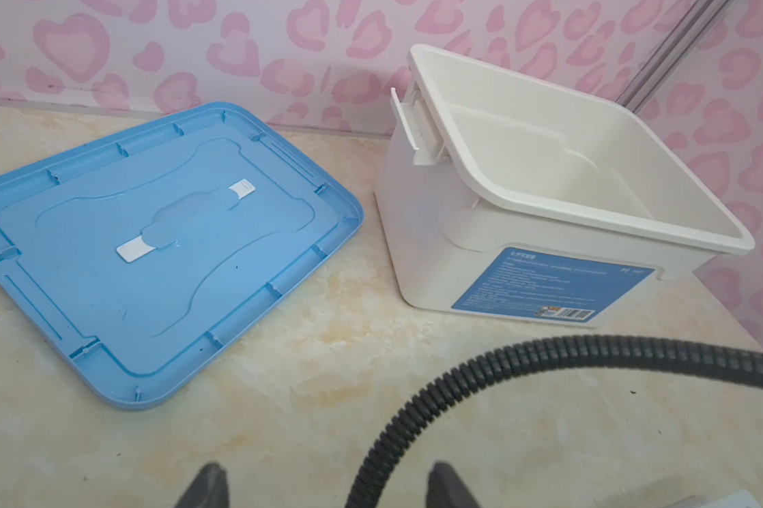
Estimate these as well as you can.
### Would you say my fingertips are to the right of the blue lid at pixel (156, 234)?
Yes

### Looking at the picture, would you say the white bin at pixel (542, 208) is left or right of the blue lid at pixel (156, 234)?
Right

